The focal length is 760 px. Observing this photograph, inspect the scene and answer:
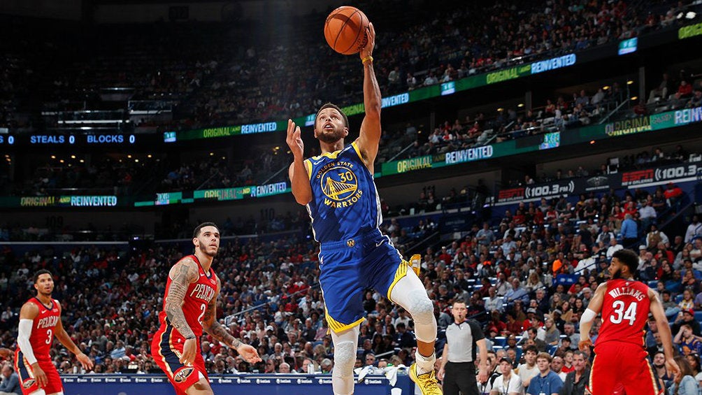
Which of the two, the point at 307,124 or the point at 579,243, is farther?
the point at 307,124

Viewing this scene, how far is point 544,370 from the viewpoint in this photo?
38.7 ft

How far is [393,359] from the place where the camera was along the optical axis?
50.9ft

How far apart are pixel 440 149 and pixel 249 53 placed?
56.8 feet

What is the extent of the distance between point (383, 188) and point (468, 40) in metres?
7.84

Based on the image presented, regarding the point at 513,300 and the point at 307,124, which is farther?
the point at 307,124

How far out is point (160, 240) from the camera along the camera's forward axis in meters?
39.1

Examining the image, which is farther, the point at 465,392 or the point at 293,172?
the point at 465,392

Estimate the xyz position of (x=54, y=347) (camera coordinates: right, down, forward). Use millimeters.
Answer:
(-10675, 5419, 27297)

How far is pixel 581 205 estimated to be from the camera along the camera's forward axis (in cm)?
2234

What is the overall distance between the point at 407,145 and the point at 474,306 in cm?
1464

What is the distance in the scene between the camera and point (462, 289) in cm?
2017

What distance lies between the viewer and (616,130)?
24344 mm

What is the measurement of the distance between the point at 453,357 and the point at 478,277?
1079 cm

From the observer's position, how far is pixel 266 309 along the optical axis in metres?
25.5

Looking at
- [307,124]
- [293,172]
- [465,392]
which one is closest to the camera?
[293,172]

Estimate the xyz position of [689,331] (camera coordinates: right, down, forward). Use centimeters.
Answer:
(578, 230, 1295)

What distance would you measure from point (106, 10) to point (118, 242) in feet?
55.2

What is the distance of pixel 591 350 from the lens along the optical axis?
13273 mm

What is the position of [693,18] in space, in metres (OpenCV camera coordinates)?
(10.65, -5.57, 23.56)

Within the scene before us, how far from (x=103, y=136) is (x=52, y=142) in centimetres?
264

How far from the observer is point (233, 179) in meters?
37.5

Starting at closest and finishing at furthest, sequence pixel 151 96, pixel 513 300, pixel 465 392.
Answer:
pixel 465 392, pixel 513 300, pixel 151 96
